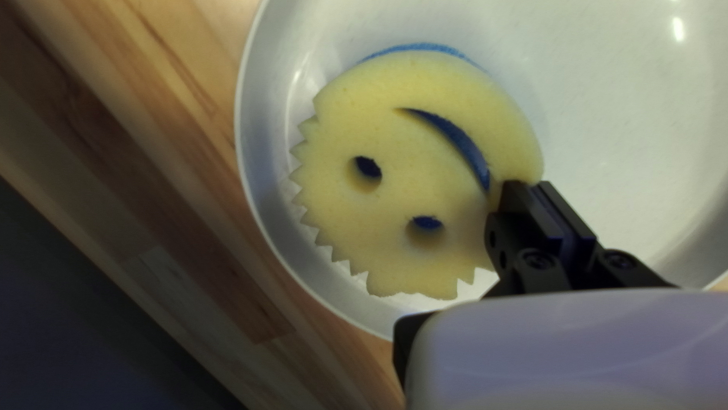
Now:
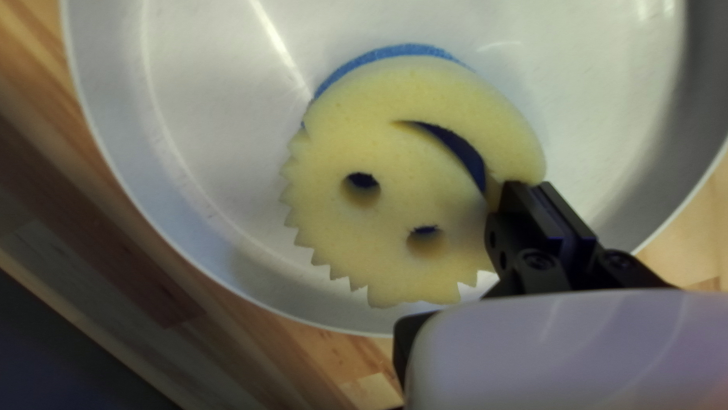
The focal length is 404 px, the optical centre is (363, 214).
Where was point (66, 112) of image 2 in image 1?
[203, 156]
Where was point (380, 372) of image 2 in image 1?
hidden
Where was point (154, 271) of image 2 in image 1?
[255, 292]
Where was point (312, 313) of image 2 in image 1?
hidden
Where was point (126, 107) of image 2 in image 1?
[264, 154]
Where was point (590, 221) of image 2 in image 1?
[663, 255]
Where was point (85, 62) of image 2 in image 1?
[244, 120]
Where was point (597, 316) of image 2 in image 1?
on the gripper
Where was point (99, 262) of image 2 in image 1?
[208, 283]
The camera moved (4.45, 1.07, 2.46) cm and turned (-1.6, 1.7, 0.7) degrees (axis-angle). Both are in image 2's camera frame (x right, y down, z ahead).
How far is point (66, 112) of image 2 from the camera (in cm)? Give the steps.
Match in image 1: (203, 156)
Lens distortion: small
With the camera's turn undone = (203, 156) rotated by (1.6, -1.7, -0.7) degrees = (187, 146)
Disparity in x = 187 − 66 = 121 px
Pixels from centre = 187 − 363 = -176 px
Depth = (focal length × move right − pixels from centre × move ahead) ÷ disparity = (404 × 4.45 − (-176) × 2.46) ÷ 121 = (1797.8 − (-432.96)) ÷ 121 = 2230.76 ÷ 121 = 18.4 cm
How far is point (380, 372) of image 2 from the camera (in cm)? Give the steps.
Match in image 1: hidden, so can't triangulate
Estimated depth ≈ 28.0 cm
